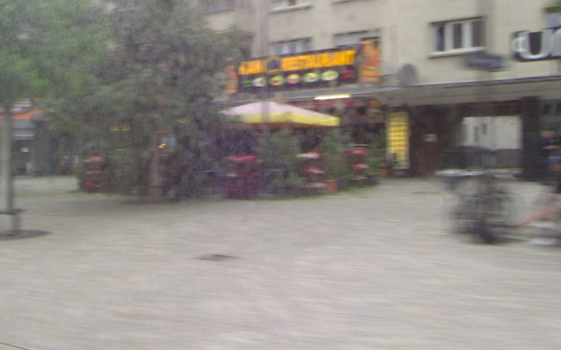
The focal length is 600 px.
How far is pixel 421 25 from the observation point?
2539cm

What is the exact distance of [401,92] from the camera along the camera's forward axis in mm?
23206

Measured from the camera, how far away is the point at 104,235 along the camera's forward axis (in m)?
11.3

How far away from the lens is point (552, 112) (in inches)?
1102

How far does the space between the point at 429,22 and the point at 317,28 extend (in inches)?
202

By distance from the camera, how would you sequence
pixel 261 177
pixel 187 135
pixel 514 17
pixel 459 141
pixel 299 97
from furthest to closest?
1. pixel 459 141
2. pixel 299 97
3. pixel 514 17
4. pixel 261 177
5. pixel 187 135

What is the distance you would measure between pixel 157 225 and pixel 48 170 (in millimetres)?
25646

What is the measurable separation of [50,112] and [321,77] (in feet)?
43.1

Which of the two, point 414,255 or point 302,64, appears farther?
point 302,64

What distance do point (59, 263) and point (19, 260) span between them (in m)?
0.73

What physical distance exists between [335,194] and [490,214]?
9069mm

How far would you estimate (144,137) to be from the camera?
752 inches

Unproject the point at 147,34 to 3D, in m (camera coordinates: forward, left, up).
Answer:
(15.52, 3.58, 3.62)

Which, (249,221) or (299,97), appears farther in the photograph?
(299,97)

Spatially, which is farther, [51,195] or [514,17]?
[514,17]

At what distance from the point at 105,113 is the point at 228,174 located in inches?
184

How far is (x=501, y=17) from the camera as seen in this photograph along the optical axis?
23.9 metres

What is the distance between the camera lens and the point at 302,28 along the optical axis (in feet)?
91.8

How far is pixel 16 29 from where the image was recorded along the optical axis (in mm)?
10658

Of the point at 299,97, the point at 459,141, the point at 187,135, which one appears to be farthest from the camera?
the point at 459,141

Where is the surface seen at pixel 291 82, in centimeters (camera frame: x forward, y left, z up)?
(2599, -43, 392)

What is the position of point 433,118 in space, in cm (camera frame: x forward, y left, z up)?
(2581, -644, 233)

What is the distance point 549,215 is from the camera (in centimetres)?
916
